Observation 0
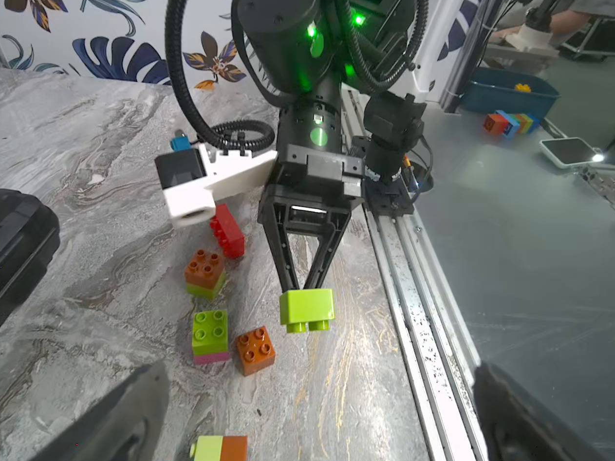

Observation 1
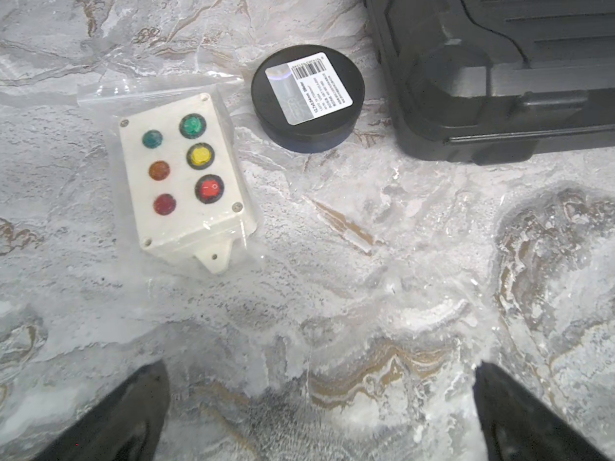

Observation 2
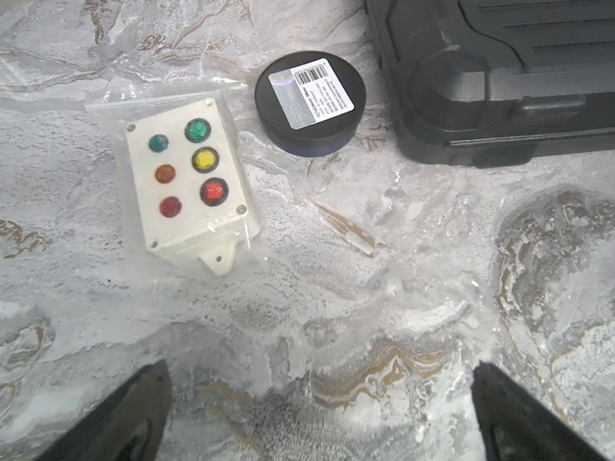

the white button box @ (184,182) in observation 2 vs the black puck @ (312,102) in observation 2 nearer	The white button box
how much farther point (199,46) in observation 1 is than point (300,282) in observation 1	7 cm
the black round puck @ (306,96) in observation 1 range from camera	23 cm
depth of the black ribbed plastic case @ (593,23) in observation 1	17 cm
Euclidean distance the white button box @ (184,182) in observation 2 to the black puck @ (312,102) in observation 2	10 cm
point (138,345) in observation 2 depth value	20 cm
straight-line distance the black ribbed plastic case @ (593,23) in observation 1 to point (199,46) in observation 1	28 cm
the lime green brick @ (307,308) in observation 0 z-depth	24 cm
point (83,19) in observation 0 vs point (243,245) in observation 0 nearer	Point (243,245) in observation 0
